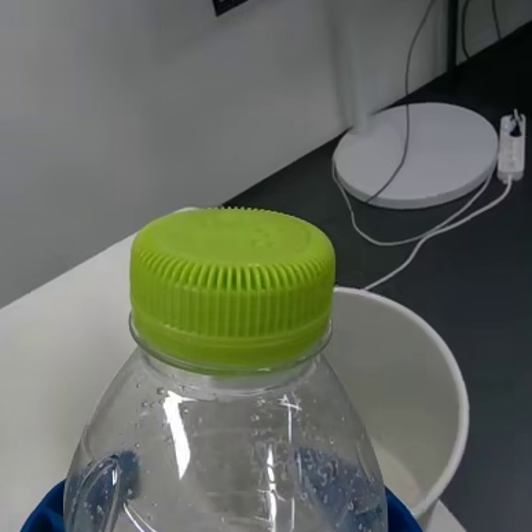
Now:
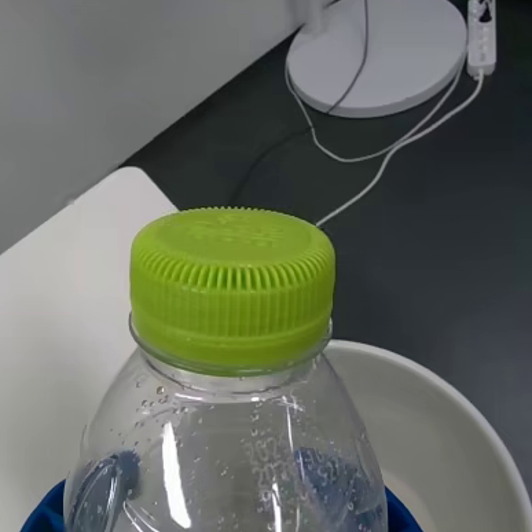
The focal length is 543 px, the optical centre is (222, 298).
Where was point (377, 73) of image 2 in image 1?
[414, 171]
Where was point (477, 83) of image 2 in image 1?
[506, 186]
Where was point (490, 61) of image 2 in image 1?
[518, 168]
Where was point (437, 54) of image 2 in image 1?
[470, 159]
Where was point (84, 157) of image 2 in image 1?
[144, 221]
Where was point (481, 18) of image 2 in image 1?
[512, 133]
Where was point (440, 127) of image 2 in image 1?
[470, 221]
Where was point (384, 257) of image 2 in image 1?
hidden
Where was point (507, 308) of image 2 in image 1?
[526, 386]
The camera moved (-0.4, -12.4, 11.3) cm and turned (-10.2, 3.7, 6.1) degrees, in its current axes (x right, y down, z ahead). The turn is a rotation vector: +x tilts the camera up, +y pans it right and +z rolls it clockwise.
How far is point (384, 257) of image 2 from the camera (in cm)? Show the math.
In image 1: hidden, so can't triangulate
Estimated depth ≈ 142.2 cm
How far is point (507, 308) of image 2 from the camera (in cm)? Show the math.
In image 1: (526, 386)
Lens distortion: small
With the camera's turn undone = (526, 386) rotated by (10.2, -3.7, -6.1) degrees = (482, 258)
Parallax in y = 258 − 308 = -50 px
Pixels from centre = 258 − 298 = -40 px
Depth = (focal length × move down − pixels from centre × move ahead) / parallax = (543 × (-12.4) − (-40) × 11.3) / (-50) = (-6733.2 − (-452)) / (-50) = -6281.2 / (-50) = 125.6 cm
